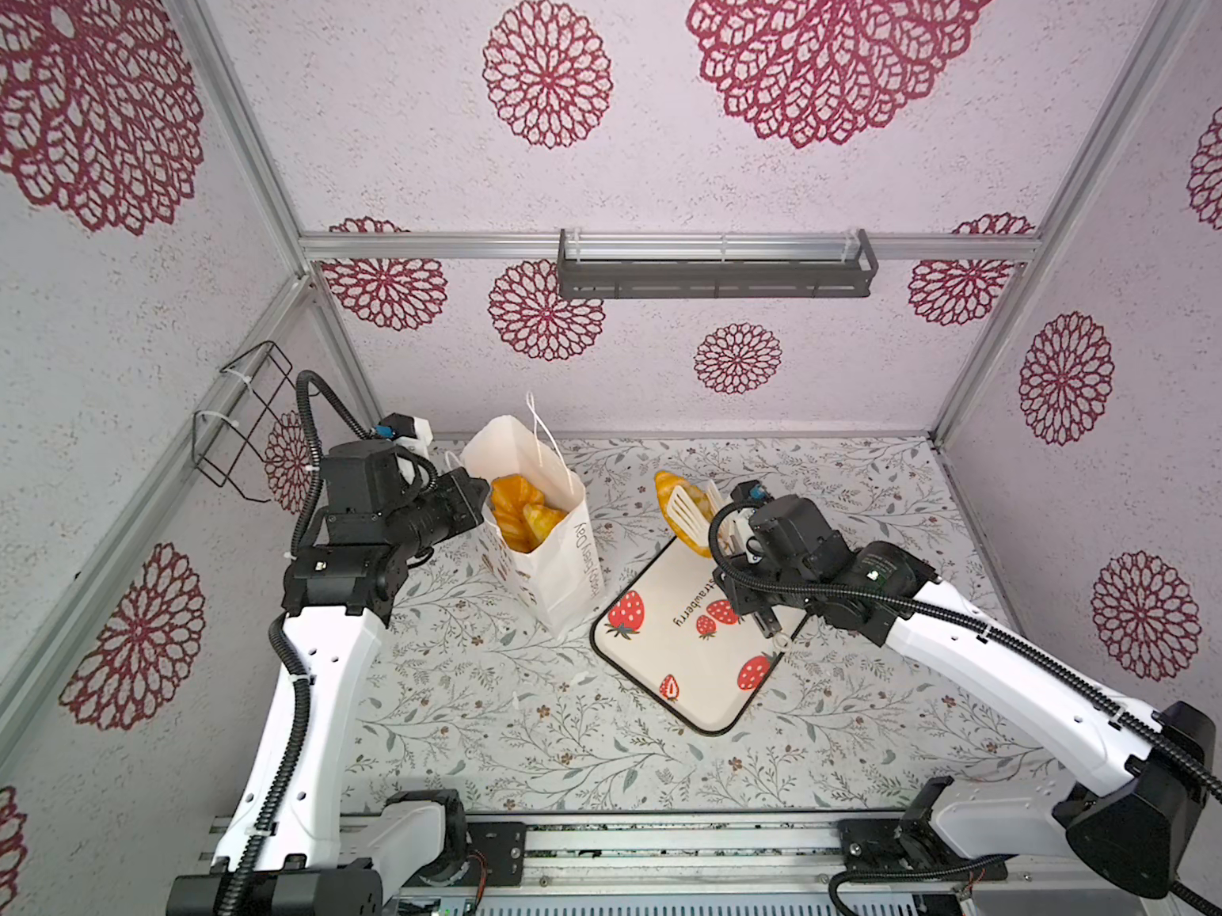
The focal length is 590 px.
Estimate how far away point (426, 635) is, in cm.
95.9
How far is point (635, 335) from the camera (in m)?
1.10
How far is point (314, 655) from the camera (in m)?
0.45
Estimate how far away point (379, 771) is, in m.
0.83
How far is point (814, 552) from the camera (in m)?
0.56
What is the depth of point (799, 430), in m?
1.29
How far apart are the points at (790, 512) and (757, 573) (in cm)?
12.9
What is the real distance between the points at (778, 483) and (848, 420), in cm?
25.4
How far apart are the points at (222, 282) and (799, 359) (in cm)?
94.5
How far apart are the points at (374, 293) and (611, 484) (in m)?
0.54
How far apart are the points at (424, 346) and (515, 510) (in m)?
0.41
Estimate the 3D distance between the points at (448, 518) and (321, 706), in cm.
24.1
